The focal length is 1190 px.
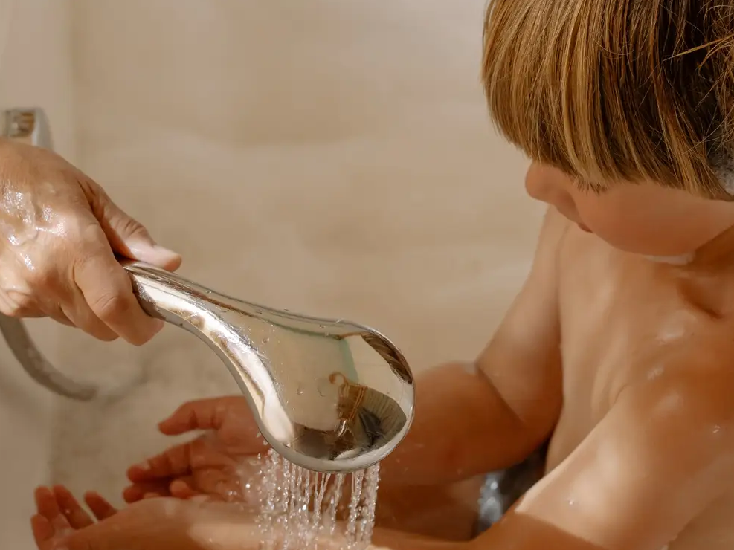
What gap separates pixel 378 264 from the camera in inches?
52.1

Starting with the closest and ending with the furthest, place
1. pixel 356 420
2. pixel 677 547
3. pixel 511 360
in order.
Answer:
pixel 356 420, pixel 677 547, pixel 511 360

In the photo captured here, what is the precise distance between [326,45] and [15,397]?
2.14 ft

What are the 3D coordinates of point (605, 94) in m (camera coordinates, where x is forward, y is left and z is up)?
(0.66, -0.13, 0.10)

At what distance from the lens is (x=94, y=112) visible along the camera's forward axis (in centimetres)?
136

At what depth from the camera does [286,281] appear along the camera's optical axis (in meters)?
1.30

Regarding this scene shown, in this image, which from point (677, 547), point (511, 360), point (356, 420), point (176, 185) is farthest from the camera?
point (176, 185)

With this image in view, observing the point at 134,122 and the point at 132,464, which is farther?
the point at 134,122

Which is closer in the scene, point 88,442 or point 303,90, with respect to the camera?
point 88,442

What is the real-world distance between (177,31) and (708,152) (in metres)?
0.92

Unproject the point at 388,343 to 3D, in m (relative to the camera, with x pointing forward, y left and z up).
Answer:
(0.65, -0.01, -0.04)

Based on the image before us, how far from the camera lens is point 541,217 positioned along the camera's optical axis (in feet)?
4.45

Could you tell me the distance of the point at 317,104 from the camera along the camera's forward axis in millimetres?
1449

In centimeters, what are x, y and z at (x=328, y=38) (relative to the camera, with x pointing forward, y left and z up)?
(149, 5, 29)

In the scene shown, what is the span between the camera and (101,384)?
1.15 m

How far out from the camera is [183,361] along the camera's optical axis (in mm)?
1207

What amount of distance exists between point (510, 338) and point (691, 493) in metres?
0.26

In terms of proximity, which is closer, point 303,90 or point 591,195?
point 591,195

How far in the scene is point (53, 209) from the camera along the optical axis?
0.72m

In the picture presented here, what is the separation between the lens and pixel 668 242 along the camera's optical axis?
0.76 metres

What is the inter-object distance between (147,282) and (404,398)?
161 millimetres

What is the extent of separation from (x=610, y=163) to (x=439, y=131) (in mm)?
744

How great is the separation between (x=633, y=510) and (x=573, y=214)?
0.63 ft
